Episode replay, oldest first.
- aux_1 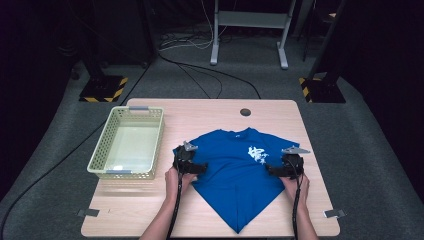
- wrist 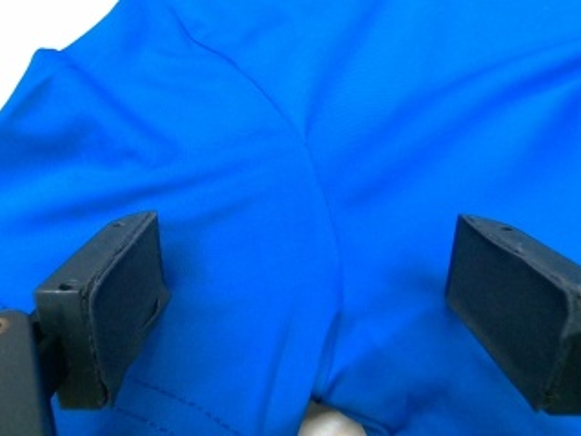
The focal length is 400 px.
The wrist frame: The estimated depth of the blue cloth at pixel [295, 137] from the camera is 139 mm.
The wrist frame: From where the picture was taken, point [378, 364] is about 113 mm away.
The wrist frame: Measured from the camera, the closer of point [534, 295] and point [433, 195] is point [534, 295].
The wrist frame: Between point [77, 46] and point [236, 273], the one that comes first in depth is point [236, 273].
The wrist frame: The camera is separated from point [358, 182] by 136 mm.
